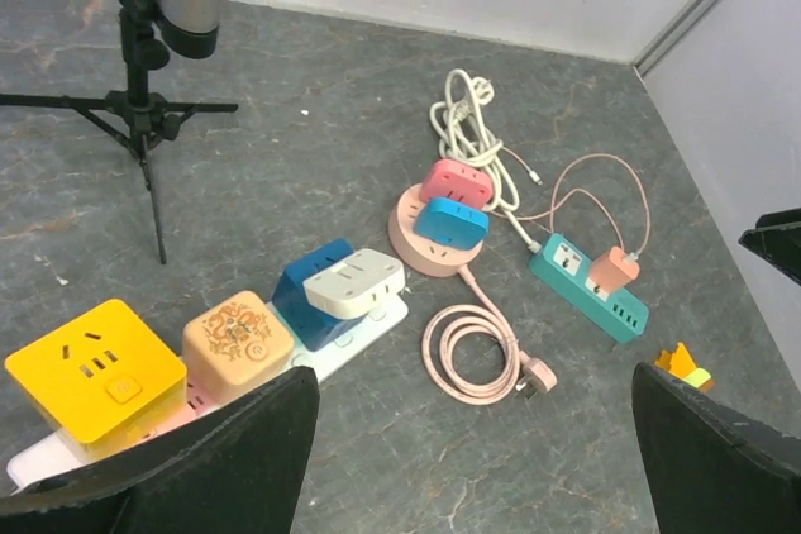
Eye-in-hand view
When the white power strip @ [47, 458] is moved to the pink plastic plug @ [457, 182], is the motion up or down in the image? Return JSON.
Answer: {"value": "up"}
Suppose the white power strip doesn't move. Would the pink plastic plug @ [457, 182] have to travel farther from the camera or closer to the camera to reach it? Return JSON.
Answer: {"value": "closer"}
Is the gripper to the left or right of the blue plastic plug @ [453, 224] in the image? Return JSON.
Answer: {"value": "right"}
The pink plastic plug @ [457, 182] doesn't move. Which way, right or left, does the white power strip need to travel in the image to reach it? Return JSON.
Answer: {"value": "right"}
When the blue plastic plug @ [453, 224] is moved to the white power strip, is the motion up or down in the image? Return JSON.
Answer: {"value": "down"}
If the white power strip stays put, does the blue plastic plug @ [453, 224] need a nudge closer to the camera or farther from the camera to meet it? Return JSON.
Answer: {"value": "closer"}
